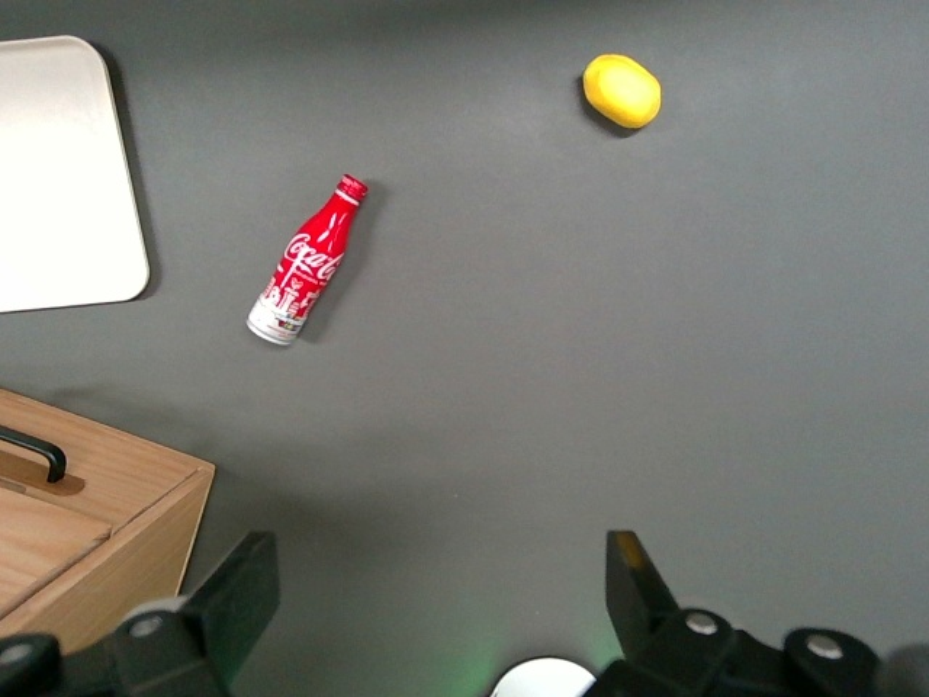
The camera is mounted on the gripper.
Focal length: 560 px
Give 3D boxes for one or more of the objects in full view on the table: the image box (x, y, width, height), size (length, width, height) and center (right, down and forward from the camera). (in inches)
- red coca-cola bottle: [247, 174, 120, 172], [7.5, 2.1, 1.8], [-6.2, -3.6, 23.3] in

